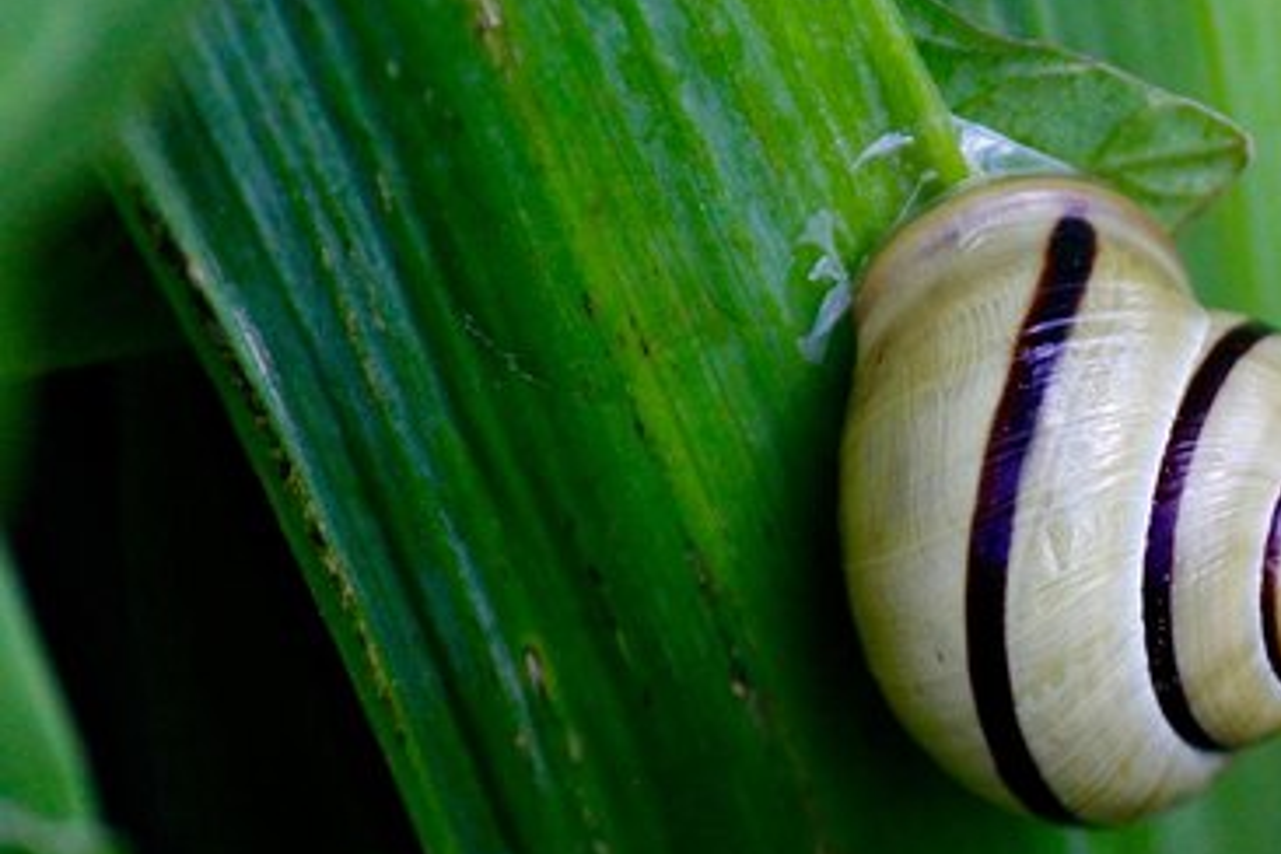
Distance (the green leaf seen at [1072, 110], the snail shell seen at [1090, 509]): 0.013m
